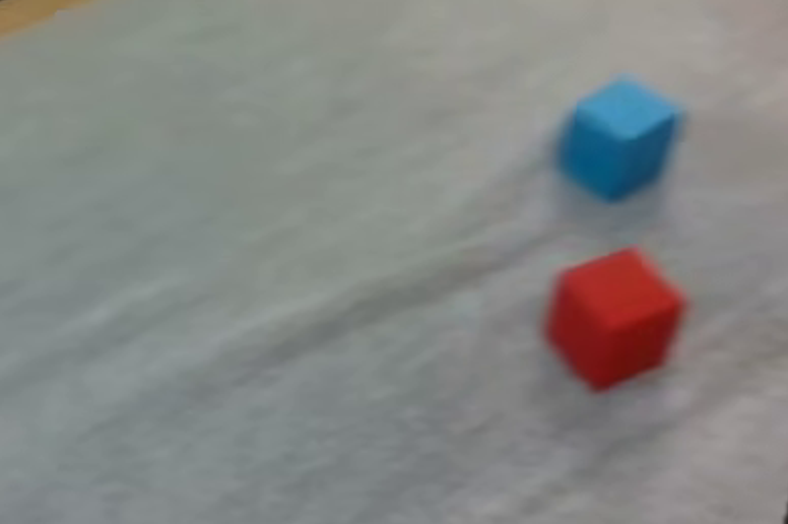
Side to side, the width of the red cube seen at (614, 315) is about 5.8 cm.
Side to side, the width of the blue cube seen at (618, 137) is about 5.3 cm.
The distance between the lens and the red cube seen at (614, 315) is 51.8 cm.
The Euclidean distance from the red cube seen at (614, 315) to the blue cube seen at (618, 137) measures 12.1 cm.
